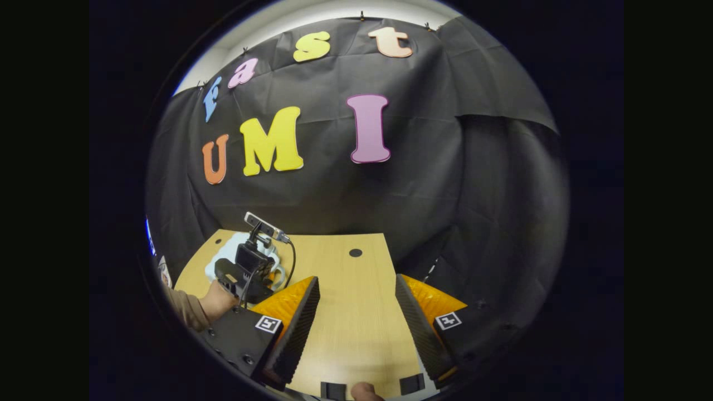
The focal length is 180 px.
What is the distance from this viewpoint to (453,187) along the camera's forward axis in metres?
0.736

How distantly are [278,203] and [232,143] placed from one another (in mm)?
467

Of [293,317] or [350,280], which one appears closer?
[293,317]

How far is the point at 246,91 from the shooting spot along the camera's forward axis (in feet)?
1.809

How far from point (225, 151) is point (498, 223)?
1.356 meters

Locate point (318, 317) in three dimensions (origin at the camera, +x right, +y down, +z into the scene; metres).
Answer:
(-0.125, 0.381, 0.392)

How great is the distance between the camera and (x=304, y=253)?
698 millimetres

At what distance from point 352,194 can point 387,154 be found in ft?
0.803

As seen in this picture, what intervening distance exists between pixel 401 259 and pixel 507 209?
623 mm

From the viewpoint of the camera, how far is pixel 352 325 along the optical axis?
1.196ft

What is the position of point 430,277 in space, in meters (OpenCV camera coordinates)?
(0.451, 0.545, 0.960)

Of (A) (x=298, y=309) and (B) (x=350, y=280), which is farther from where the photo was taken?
(B) (x=350, y=280)

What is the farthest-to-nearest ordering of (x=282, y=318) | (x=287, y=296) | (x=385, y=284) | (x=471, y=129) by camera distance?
(x=471, y=129) → (x=385, y=284) → (x=287, y=296) → (x=282, y=318)

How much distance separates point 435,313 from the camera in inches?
3.19

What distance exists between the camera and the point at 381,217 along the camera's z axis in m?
0.793

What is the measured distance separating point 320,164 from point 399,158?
328 millimetres

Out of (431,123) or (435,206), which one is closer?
(431,123)

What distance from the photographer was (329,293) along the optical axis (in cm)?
48.8

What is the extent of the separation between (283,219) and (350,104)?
0.670m

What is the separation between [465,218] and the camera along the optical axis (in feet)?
2.316

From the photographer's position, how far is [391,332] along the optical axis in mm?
332

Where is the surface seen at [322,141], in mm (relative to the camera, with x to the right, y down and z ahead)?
(-154, -282, 651)

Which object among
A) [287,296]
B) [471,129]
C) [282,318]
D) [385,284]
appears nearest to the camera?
[282,318]
